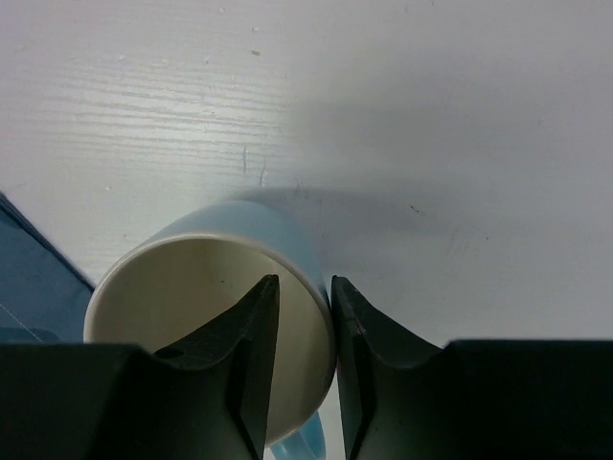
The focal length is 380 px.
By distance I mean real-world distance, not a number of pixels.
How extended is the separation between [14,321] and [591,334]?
1.184 ft

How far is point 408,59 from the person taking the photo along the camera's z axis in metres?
0.195

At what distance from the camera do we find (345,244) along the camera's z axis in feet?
0.721

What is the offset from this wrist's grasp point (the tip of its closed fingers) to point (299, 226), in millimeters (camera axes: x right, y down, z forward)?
(-2, -22, 66)

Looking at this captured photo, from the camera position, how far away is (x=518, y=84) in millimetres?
199

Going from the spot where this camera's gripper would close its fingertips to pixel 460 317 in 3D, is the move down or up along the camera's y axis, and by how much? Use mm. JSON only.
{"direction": "down", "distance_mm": 35}

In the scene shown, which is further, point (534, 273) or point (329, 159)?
point (534, 273)

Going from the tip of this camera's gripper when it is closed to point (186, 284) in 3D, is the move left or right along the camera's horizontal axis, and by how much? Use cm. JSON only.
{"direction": "left", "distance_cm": 5.6}

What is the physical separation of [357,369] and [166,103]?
0.585 feet

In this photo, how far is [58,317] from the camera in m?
0.225

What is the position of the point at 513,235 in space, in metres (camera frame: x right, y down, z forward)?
(0.124, 0.004, 0.221)

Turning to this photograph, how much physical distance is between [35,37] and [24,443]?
22.5 cm

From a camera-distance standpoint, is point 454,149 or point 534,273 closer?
point 454,149

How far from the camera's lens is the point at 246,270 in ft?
0.688

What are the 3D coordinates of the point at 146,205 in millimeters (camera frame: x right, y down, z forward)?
(-88, -13, 211)

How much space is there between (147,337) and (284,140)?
0.118 meters

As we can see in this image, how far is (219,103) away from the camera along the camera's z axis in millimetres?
198

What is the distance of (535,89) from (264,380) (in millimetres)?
203

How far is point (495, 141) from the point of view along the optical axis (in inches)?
8.12

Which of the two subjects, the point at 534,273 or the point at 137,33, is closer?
the point at 137,33

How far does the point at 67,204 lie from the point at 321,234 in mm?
144

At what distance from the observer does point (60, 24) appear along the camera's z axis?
186mm

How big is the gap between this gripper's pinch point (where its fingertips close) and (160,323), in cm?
6.2

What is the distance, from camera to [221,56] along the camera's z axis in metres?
0.192

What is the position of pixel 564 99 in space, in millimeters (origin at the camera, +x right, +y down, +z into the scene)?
(141, -70, 201)
